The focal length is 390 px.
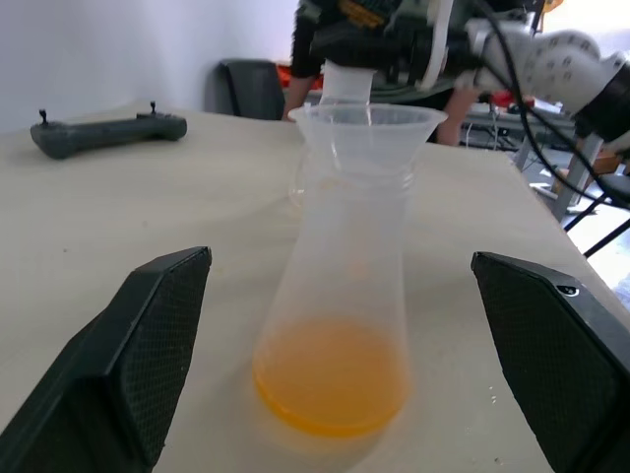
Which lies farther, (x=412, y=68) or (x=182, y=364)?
(x=412, y=68)

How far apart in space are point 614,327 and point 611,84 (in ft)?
1.09

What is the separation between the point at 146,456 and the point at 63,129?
1.850ft

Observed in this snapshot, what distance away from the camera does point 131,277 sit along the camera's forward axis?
0.08 meters

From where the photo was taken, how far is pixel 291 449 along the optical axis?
0.17 metres

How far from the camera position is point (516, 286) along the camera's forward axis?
0.08m

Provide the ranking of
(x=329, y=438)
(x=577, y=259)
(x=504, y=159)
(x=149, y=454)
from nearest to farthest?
(x=149, y=454), (x=329, y=438), (x=577, y=259), (x=504, y=159)

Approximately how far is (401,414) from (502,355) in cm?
11.9

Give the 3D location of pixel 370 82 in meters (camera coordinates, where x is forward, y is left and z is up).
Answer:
(0.295, -0.042, 0.121)

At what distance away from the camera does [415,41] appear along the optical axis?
26.2 centimetres

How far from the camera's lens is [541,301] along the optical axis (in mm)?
74

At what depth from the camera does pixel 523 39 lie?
0.30 m

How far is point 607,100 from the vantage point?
306 millimetres

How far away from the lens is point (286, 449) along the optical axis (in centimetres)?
16.9

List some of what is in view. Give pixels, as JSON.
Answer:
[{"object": "funnel", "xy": [366, 120]}]

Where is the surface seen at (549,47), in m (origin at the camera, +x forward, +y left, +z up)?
(0.306, -0.187, 0.154)

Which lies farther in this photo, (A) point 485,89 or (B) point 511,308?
(A) point 485,89

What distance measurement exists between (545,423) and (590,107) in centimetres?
33.4
